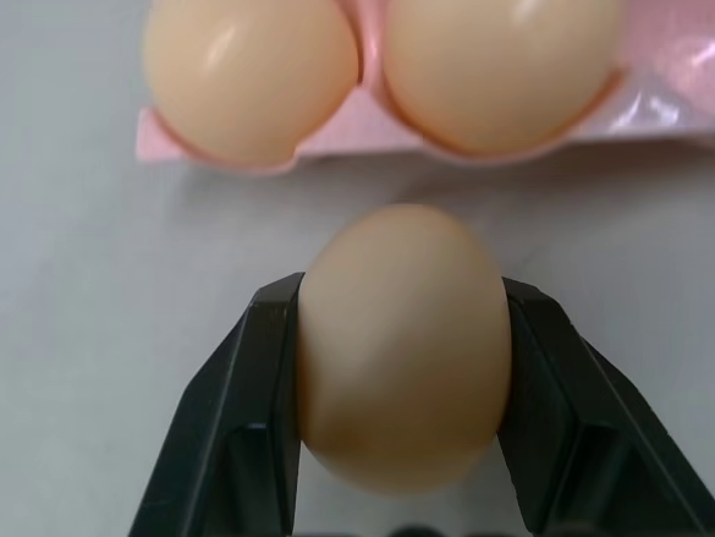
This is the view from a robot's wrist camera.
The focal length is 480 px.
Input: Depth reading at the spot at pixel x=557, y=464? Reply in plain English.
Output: Close to 6.5 centimetres.
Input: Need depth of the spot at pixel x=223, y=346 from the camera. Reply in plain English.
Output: Estimated at 7.1 centimetres.
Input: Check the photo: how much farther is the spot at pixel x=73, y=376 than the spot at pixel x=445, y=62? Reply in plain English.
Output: The spot at pixel x=73, y=376 sits 4.0 centimetres further back.
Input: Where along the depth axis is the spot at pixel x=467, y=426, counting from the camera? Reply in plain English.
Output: It's about 7.2 centimetres away.
